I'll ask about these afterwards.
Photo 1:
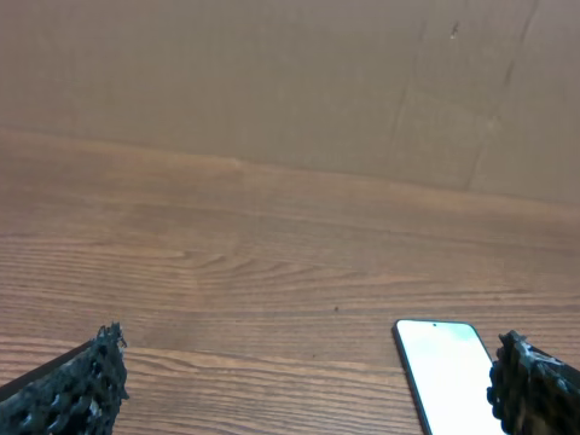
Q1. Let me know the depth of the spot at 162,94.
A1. 0.577 meters

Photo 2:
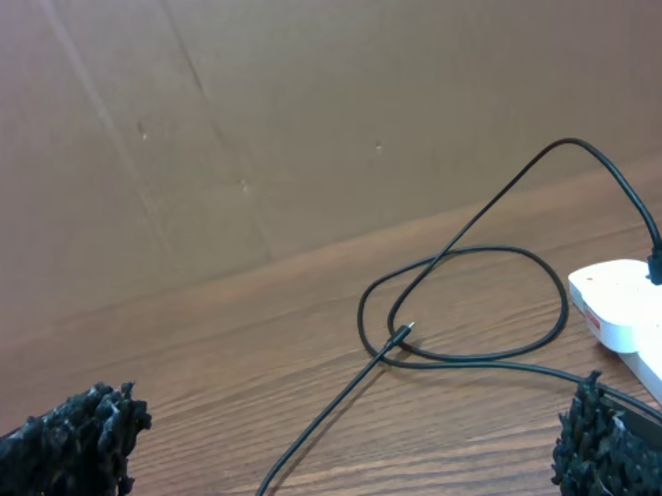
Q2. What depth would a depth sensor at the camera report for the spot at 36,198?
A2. 0.651 meters

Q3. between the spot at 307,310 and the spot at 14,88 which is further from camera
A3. the spot at 14,88

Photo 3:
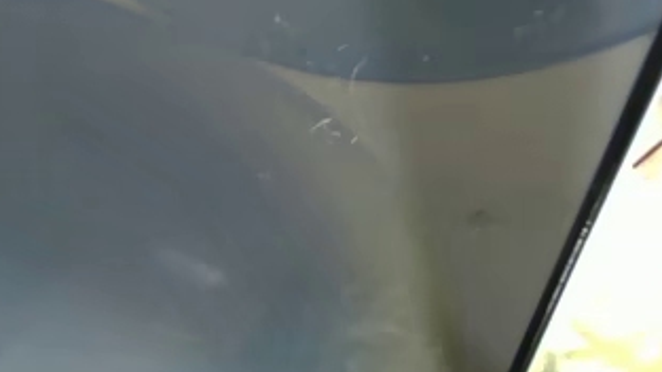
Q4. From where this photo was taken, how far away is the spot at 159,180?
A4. 0.068 meters

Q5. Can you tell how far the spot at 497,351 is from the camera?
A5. 0.083 meters

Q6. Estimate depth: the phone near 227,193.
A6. 0.069 meters

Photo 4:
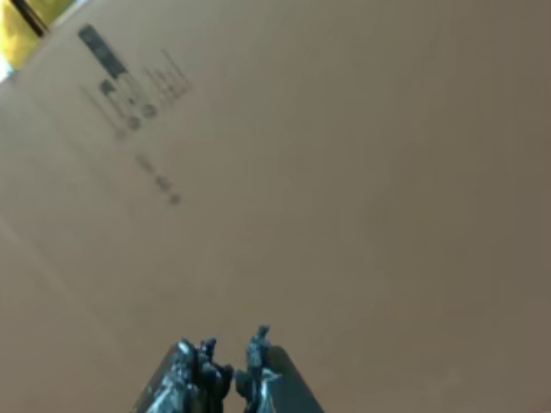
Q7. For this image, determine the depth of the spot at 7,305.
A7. 0.715 meters

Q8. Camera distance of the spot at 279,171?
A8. 0.669 meters

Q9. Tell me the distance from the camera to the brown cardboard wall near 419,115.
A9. 0.651 meters

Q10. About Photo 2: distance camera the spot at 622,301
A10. 0.277 meters

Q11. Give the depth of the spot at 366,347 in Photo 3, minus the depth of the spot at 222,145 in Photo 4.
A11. -0.575 meters

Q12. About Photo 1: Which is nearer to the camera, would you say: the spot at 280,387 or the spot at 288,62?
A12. the spot at 280,387

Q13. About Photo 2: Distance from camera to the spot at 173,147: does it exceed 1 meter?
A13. no

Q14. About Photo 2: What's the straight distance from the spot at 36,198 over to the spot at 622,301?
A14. 0.720 meters

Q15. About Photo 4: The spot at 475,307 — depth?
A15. 0.738 meters

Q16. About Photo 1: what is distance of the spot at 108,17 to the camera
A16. 0.530 meters

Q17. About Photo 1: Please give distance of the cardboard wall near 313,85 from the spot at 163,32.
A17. 0.214 meters

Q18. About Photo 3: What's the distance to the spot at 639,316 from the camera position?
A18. 1.236 meters

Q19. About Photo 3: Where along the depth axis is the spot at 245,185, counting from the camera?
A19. 0.069 meters

